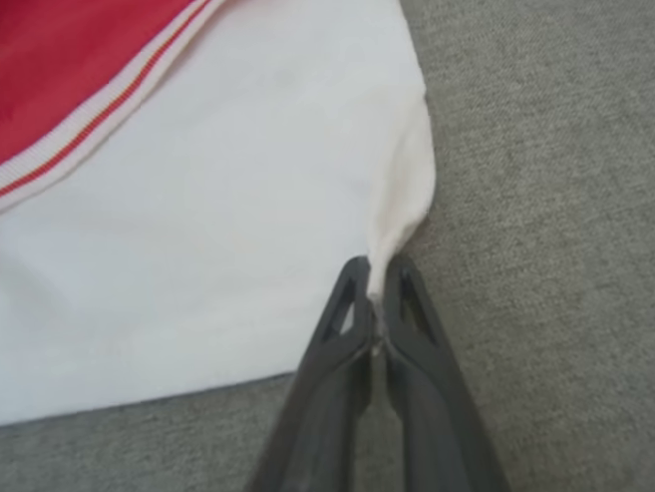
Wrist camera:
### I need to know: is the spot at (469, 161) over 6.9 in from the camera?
nope

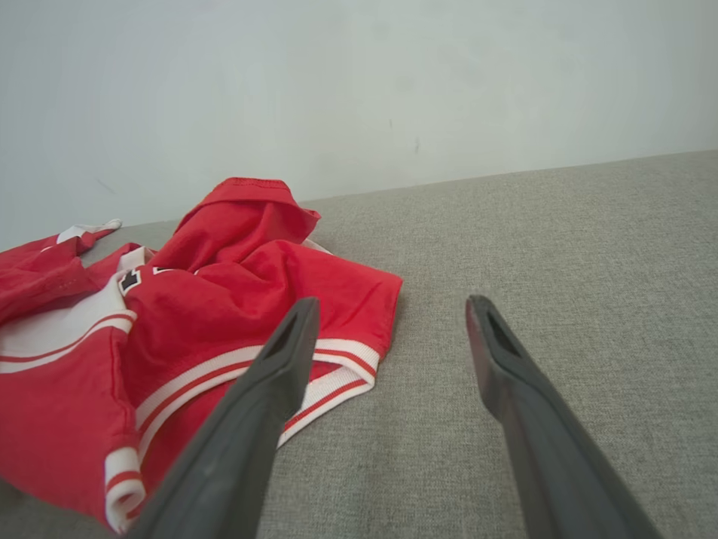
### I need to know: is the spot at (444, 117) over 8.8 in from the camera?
yep

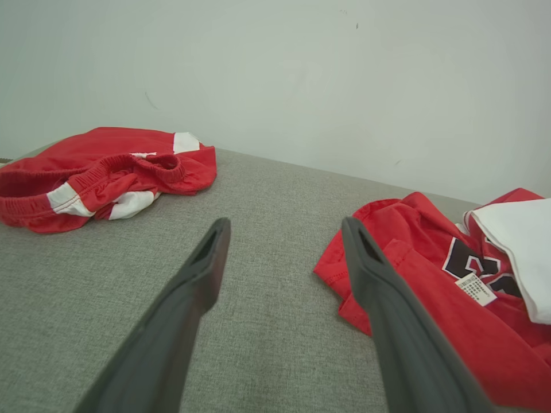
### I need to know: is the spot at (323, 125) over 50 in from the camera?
nope

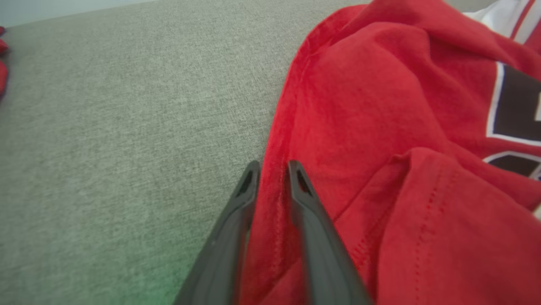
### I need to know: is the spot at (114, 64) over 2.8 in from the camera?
yep

